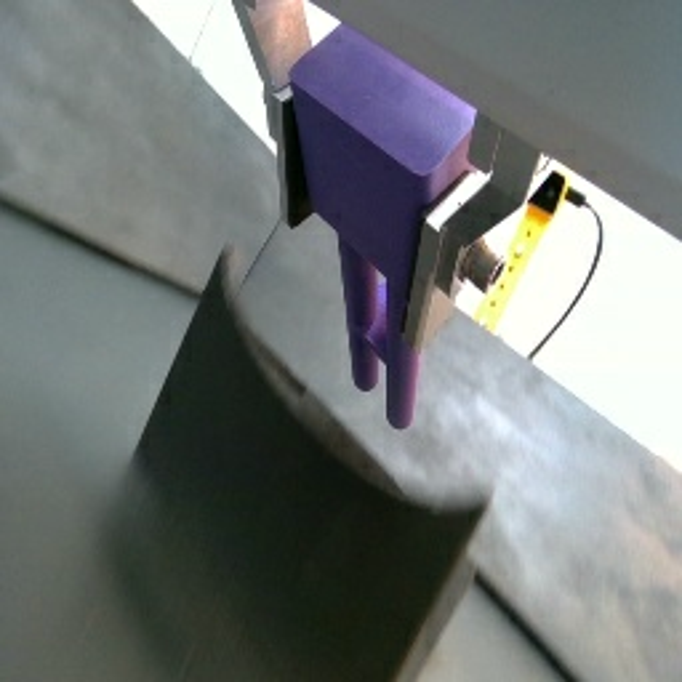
**Question:** How far off is the surface at (115, 126) from the surface at (179, 70)? (Unit: meters) Round it. Format: JSON
**Answer:** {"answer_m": 0.11}

**Question:** Which is nearer to us in this shot, the surface at (630, 406) or the surface at (150, 105)? Format: JSON
**Answer:** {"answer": "surface at (150, 105)"}

**Question:** what depth is the surface at (179, 70) at
(Unit: meters) Round it. Format: JSON
**Answer:** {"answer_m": 0.44}

**Question:** What's the range from the camera to the surface at (115, 126)? (Unit: meters) Round it. Format: JSON
**Answer:** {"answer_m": 0.36}

**Question:** Depth estimate for the surface at (190, 422), please. (Unit: meters) Round it. Format: JSON
**Answer:** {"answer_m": 0.16}

**Question:** distance camera the surface at (137, 67)
(Unit: meters) Round it. Format: JSON
**Answer:** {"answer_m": 0.39}

**Question:** The surface at (456, 166) is less than 0.2 m from camera, true? Format: JSON
**Answer:** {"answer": true}

